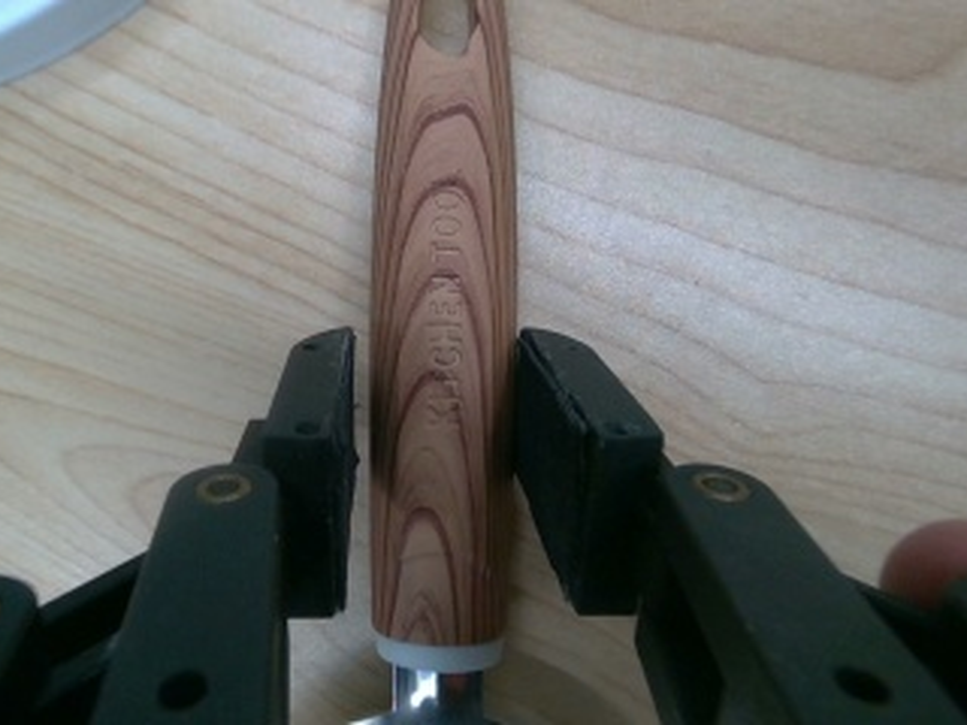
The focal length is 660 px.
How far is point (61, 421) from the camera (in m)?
0.126
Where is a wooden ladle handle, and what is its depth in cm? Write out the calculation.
Pixel: (442, 330)
Opposite edges: (370, 336), (512, 336)
Size in pixels = 512 - 370 = 142 px
True size: about 2.0 cm
Distance = focal length * true size / size in pixels = 660 * 2.0 / 142 = 9.3 cm
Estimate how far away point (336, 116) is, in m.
0.120
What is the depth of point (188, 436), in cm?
12.3
